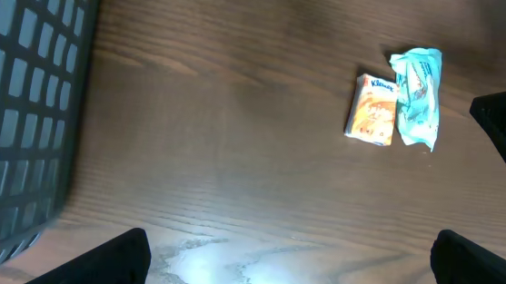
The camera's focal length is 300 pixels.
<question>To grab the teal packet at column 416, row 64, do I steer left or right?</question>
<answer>It's right for the teal packet at column 416, row 64.</answer>
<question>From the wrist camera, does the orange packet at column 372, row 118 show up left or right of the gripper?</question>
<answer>Right, that's it.</answer>
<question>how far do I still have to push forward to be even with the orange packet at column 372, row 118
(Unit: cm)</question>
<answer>Around 24.1cm forward.</answer>
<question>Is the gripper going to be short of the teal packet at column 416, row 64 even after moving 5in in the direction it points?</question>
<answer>Yes</answer>
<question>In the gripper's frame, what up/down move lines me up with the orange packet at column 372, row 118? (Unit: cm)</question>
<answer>Go 5.1cm down.</answer>
